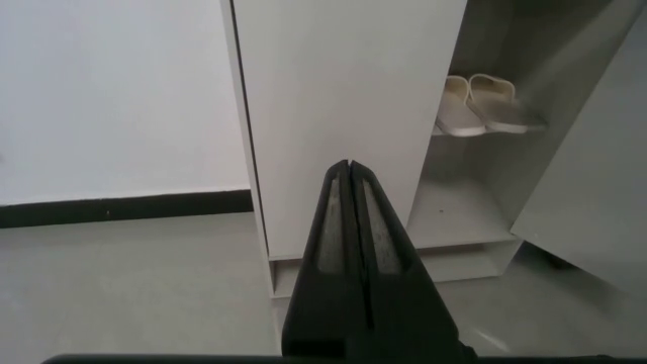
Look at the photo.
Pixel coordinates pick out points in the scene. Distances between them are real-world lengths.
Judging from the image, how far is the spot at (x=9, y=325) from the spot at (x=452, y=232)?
It's about 97.8cm.
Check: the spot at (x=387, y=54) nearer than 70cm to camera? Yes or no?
yes
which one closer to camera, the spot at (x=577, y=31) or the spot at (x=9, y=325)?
The spot at (x=577, y=31) is in front.
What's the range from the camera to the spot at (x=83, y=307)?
73.0cm.
